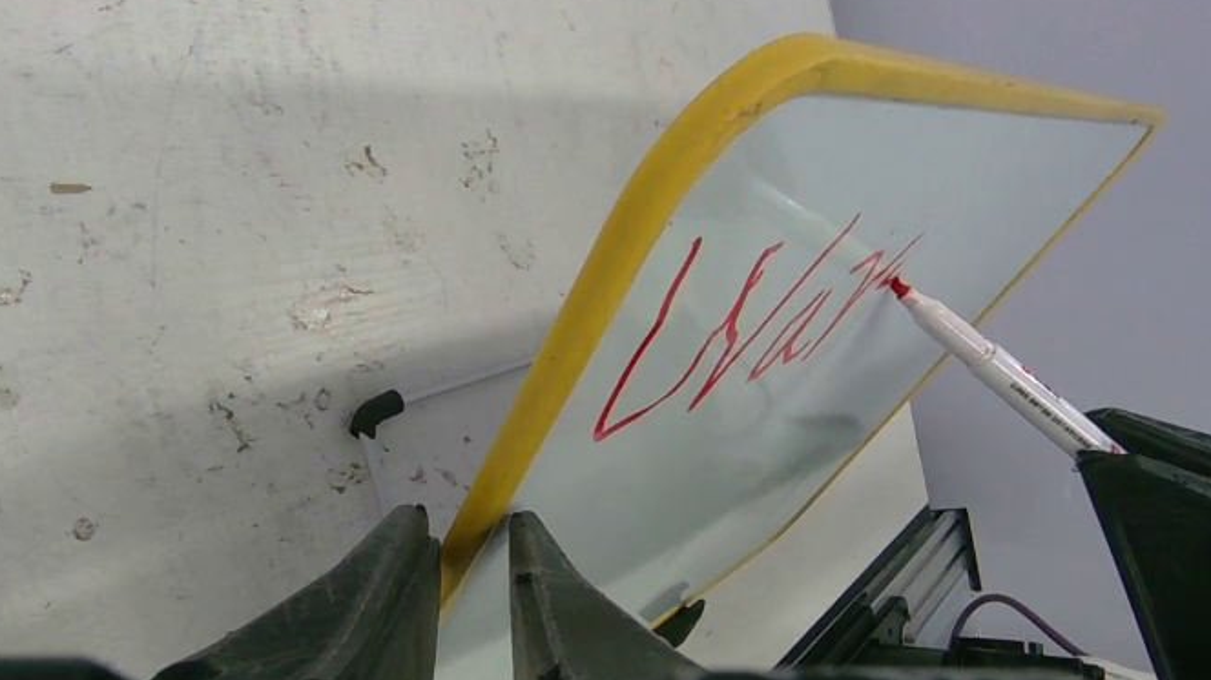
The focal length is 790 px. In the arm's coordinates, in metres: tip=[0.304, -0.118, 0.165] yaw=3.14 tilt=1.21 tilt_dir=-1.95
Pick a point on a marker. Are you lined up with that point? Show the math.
Marker: at (1003, 376)
Where the gripper would land if lowered vertically: (468, 524)
Offset right in the picture ≈ 0.148 m
Offset up in the picture ≈ 0.045 m
Picture right, in the arm's axes = (cos(yaw), sin(yaw)) = (cos(3.14), sin(3.14)) = (-1.000, 0.002)
Picture up, in the arm's axes = (-sin(yaw), cos(yaw)) = (-0.002, -1.000)
Move = offset right × picture right + offset up × picture up = 0.148 × (-1.000, 0.002) + 0.045 × (-0.002, -1.000) = (-0.148, -0.045) m
New position = tip + move = (0.304, -0.118) + (-0.148, -0.045) = (0.156, -0.163) m
Length of the move = √((-0.148)² + (-0.045)²) = 0.155 m
Lined up (within 0.02 m)? 0.155 ≥ 0.02, so no
